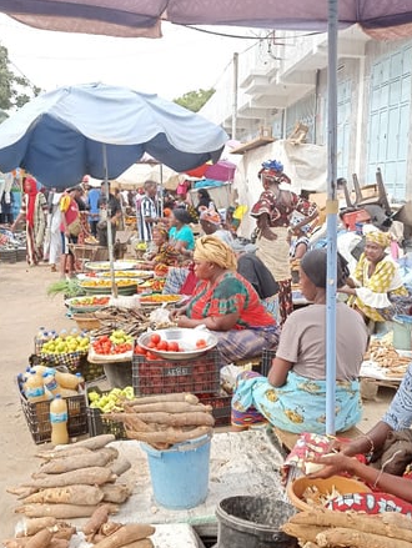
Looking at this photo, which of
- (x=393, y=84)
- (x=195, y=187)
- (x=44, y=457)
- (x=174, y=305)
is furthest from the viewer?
(x=195, y=187)

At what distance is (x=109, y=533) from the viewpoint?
2546 mm

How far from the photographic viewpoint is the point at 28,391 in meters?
4.80

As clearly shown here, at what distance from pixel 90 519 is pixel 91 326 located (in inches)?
164

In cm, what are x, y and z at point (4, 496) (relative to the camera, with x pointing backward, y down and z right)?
(-404, 157, -142)

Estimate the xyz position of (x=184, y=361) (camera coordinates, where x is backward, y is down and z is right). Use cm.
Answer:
(-447, 68, -17)

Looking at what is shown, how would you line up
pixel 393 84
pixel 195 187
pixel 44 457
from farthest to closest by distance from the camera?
pixel 195 187
pixel 393 84
pixel 44 457

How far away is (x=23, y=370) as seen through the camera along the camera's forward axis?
7080 mm

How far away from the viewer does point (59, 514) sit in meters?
2.79

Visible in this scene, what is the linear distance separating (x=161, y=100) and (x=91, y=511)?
5.69m

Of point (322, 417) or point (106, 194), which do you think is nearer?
point (322, 417)

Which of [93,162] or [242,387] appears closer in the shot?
[242,387]

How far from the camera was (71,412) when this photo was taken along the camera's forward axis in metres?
4.88

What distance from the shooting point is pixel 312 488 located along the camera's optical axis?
2.32 metres

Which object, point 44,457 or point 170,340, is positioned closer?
point 44,457

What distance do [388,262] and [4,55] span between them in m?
26.2

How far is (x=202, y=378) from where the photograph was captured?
181 inches

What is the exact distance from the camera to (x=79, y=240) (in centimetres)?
1531

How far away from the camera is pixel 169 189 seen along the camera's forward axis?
75.6 feet

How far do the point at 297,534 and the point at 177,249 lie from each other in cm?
760

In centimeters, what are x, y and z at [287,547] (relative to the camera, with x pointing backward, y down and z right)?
(-225, 111, 33)

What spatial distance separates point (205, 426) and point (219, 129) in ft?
17.5

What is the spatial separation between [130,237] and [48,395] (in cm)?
1468
